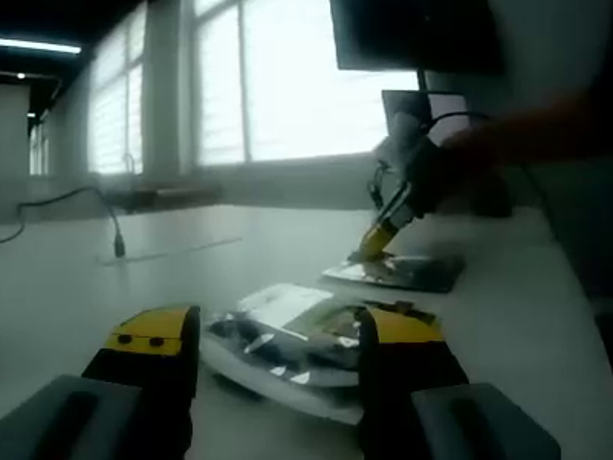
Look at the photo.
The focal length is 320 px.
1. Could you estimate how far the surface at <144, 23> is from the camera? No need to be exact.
2.4 meters.
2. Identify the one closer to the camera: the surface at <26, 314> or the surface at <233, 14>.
The surface at <26, 314>.
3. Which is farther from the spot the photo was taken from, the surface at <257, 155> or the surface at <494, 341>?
The surface at <257, 155>.
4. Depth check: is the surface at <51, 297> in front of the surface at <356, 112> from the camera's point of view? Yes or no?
Yes.
